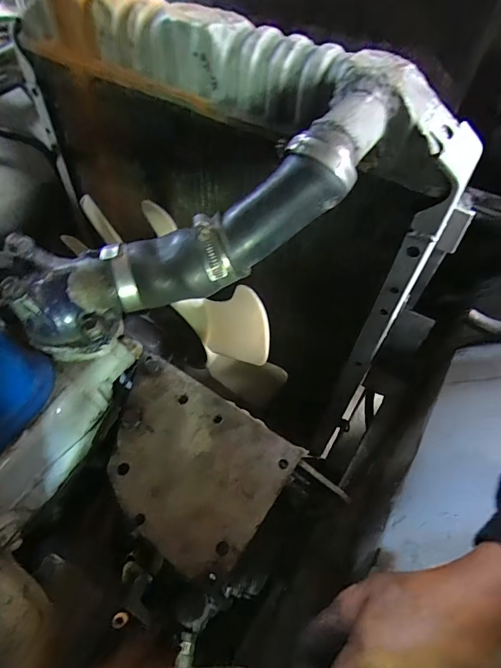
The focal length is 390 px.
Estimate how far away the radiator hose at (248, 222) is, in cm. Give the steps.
Opposite edges: (118, 299), (386, 123)
Physical size ~ 25.4 cm
Apparent size = sqrt((386 - 118)**2 + (299 - 123)**2) = 321 px
Distance = focal length * physical size / apparent size = 390 * 25.4 / 321 = 30.9 cm
